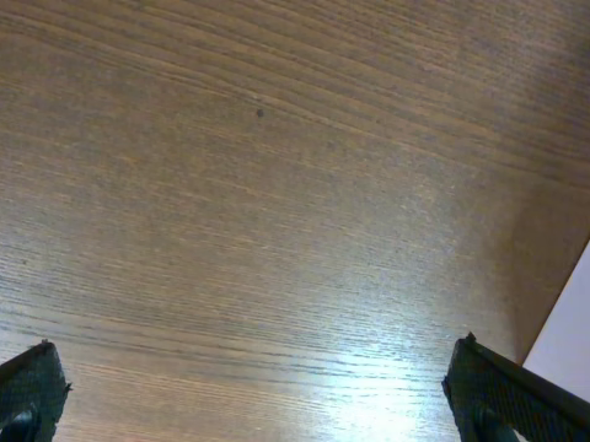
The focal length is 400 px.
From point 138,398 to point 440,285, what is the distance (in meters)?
0.21

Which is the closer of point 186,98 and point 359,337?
point 186,98

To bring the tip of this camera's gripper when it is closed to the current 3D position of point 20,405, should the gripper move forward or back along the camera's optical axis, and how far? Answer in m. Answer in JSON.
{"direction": "back", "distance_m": 0.021}

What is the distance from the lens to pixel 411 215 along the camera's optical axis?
24.0 centimetres

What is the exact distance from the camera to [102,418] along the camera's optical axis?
0.819 ft

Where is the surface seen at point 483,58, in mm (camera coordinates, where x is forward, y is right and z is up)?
(218, 98, 86)

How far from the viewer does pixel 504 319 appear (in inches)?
10.82

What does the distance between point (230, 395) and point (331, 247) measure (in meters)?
0.12

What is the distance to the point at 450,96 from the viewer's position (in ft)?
0.73

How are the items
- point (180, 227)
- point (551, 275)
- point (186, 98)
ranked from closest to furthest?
point (186, 98), point (180, 227), point (551, 275)

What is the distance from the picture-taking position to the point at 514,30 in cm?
21.6

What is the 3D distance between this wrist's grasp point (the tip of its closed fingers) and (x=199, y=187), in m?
0.14

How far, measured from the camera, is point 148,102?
196 millimetres

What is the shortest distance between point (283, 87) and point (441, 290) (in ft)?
0.52

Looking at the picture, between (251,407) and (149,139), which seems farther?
(251,407)

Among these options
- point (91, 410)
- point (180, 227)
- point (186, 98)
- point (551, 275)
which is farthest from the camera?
point (551, 275)

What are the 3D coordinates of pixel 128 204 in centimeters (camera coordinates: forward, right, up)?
(21.0, -9.1, 0.9)

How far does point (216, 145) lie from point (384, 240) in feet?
0.37

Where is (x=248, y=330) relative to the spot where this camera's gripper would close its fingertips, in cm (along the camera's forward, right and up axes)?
(15.2, -1.9, -3.4)

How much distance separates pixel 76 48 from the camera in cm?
18.3

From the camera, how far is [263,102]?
0.21 meters

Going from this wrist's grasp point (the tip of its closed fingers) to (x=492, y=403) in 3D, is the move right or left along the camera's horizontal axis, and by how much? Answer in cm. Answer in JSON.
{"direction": "right", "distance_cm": 4.8}

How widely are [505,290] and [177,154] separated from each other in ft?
0.72

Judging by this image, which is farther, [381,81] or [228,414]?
[228,414]

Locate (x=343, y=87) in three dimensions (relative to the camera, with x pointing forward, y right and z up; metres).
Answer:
(0.210, 0.025, 0.069)

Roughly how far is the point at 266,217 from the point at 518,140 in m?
0.15

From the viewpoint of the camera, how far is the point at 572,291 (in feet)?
0.87
